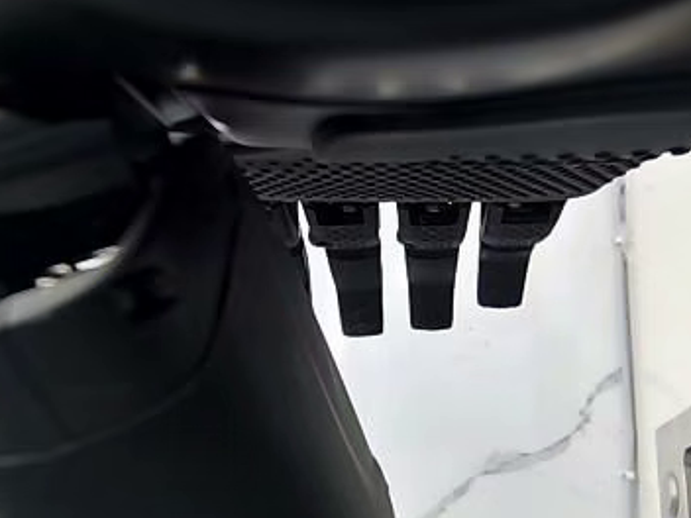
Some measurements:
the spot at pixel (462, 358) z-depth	20.0 inches
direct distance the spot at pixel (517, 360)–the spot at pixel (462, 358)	1.9 inches
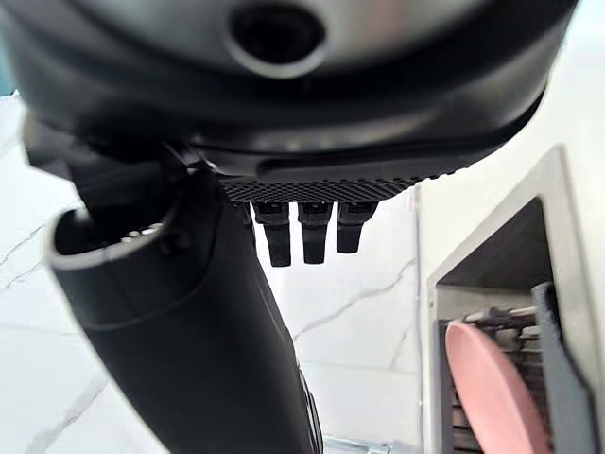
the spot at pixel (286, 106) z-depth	1.9 inches
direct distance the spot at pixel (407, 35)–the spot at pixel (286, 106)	0.8 inches
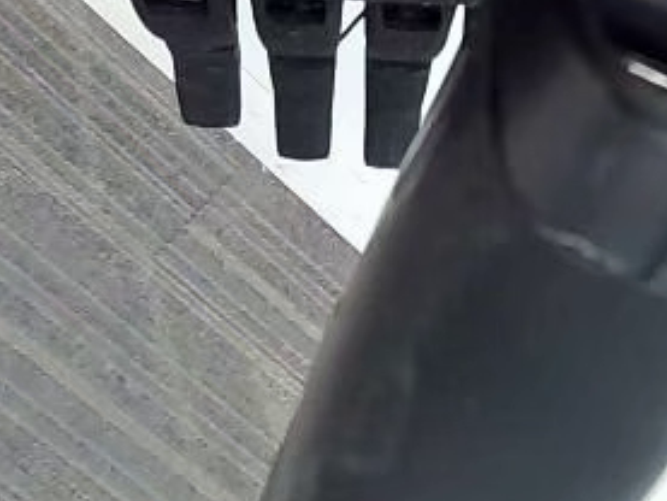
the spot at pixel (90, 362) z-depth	26.2 inches
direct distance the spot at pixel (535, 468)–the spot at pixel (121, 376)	25.5 inches
